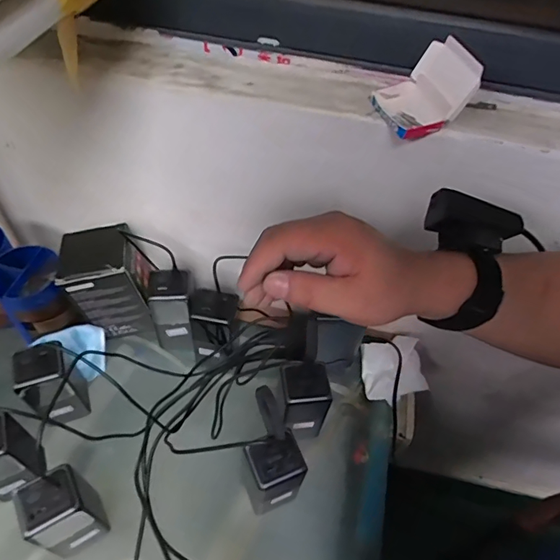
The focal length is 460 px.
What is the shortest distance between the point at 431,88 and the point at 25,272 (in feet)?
1.70

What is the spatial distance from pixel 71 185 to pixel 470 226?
49.9cm

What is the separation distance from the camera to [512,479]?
3.449ft

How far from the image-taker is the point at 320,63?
18.22 inches

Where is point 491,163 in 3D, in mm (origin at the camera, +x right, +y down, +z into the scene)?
(207, -114, 446)

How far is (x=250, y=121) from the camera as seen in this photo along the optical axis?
0.47m

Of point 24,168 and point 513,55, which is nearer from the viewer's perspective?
point 513,55

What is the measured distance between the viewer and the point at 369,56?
49.9cm

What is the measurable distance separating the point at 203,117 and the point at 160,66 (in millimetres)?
64

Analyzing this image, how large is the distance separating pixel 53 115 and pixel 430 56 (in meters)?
0.41

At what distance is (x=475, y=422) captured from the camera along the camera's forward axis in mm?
883

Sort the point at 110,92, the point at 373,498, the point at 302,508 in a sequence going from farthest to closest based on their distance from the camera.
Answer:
the point at 302,508 → the point at 373,498 → the point at 110,92

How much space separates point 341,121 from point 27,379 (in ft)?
1.39

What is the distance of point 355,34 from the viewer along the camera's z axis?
1.577ft

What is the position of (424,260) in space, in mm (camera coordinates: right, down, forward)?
(105, -14, 331)

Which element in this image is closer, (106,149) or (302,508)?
(106,149)

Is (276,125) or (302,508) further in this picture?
(302,508)

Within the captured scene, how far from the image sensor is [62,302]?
0.60 meters

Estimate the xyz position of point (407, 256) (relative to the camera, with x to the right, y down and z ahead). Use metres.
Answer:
(0.091, -0.017, 0.326)

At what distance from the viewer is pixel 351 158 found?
1.538ft

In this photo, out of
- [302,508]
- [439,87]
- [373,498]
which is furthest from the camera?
[302,508]

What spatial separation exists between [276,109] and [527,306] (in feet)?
0.96

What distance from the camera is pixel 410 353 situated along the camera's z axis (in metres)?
0.67
